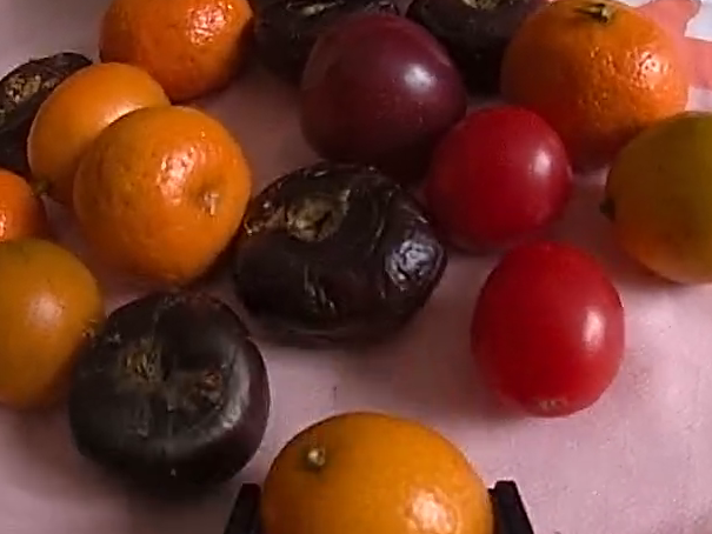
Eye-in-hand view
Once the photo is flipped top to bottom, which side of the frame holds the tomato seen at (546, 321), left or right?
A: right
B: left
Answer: A
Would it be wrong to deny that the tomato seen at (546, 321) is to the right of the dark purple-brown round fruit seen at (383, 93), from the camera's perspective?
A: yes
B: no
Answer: A
